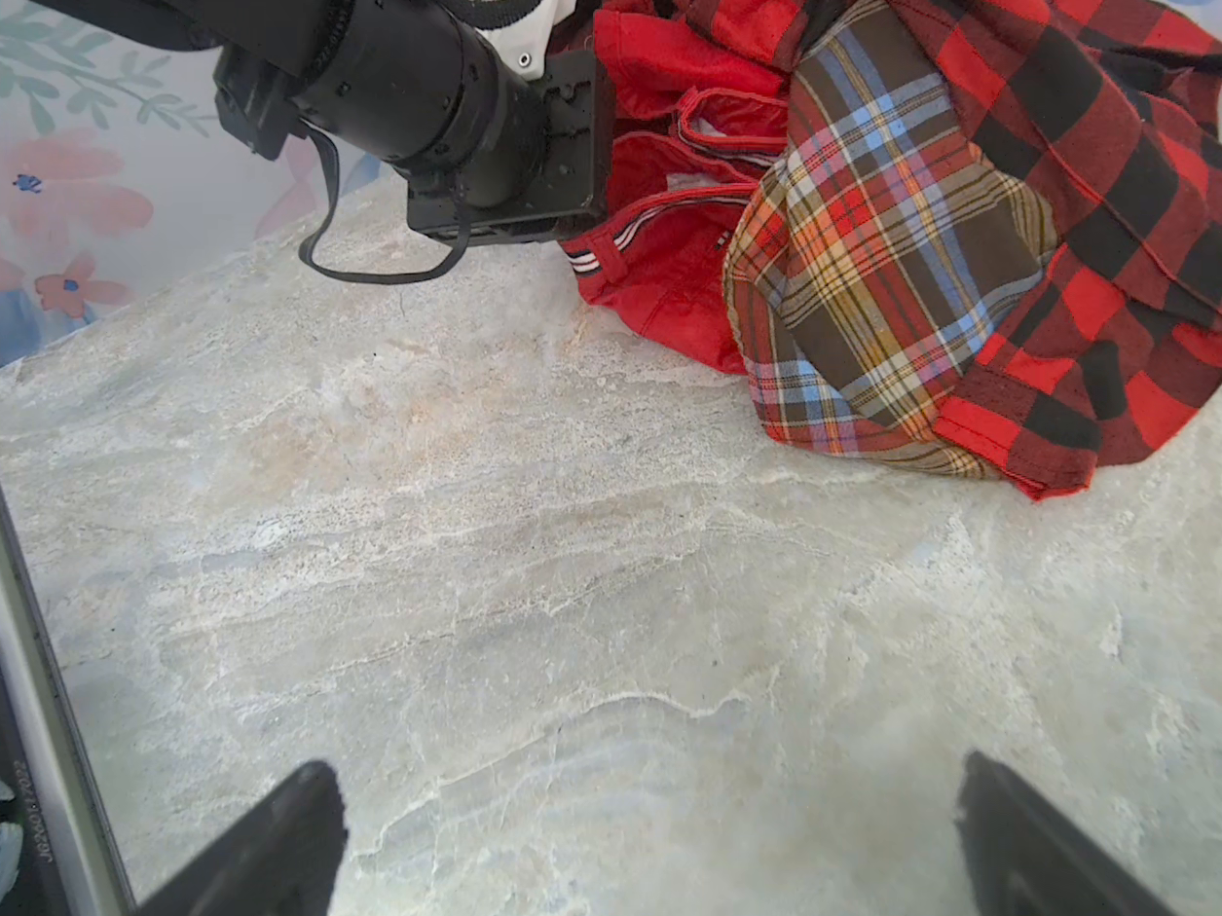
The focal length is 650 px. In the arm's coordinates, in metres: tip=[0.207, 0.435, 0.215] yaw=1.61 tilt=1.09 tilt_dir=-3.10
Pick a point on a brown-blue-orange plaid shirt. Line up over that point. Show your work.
Brown-blue-orange plaid shirt: at (880, 245)
Going straight down, the gripper lands at: (654, 876)
Error right in the image: about 0.119 m
Error up in the image: about 0.249 m
Image right, in the arm's axes = (cos(yaw), sin(yaw)) = (cos(1.61), sin(1.61)) = (-0.039, 0.999)
Image up, in the arm's axes = (-sin(yaw), cos(yaw)) = (-0.999, -0.039)
Move = error right * image right + error up * image up = 0.119 * (-0.039, 0.999) + 0.249 * (-0.999, -0.039) = (-0.253, 0.109) m
New position = tip + move = (0.207, 0.435) + (-0.253, 0.109) = (-0.046, 0.544) m
Length of the move = sqrt((-0.253)^2 + 0.109^2) = 0.275 m
Lined up to begin with (within 0.02 m)? 0.275 >= 0.02, so no
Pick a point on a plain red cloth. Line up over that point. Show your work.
Plain red cloth: at (656, 296)
Going straight down, the gripper lands at: (654, 876)
Error right in the image: about 0.003 m
Error up in the image: about 0.267 m
Image right, in the arm's axes = (cos(yaw), sin(yaw)) = (cos(1.61), sin(1.61)) = (-0.039, 0.999)
Image up, in the arm's axes = (-sin(yaw), cos(yaw)) = (-0.999, -0.039)
Move = error right * image right + error up * image up = 0.003 * (-0.039, 0.999) + 0.267 * (-0.999, -0.039) = (-0.267, -0.007) m
New position = tip + move = (0.207, 0.435) + (-0.267, -0.007) = (-0.060, 0.428) m
Length of the move = sqrt((-0.267)^2 + (-0.007)^2) = 0.267 m
Lined up to begin with (within 0.02 m)? 0.267 >= 0.02, so no
